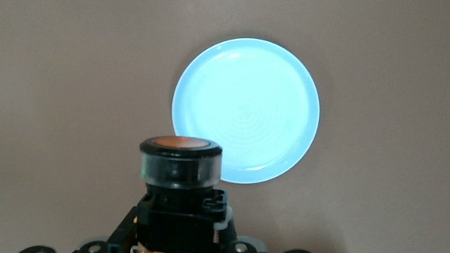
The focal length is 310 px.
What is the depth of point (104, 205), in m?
0.441
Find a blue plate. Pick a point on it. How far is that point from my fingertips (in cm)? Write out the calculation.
Where the fingertips would meet: pixel (179, 233), depth ≈ 16.4 cm
Blue plate: pixel (246, 96), depth ≈ 40.5 cm
Ahead = object depth - fingertip depth = 40.5 - 16.4 = 24.1 cm
Right of the fingertips ≈ 7.3 cm
Down from the fingertips ≈ -9.0 cm
Straight-line distance = √(ahead² + right² + down²) = √(24.1² + 7.3² + (-9.0)²) = 26.7 cm
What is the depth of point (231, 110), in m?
0.409
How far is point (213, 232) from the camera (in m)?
0.123
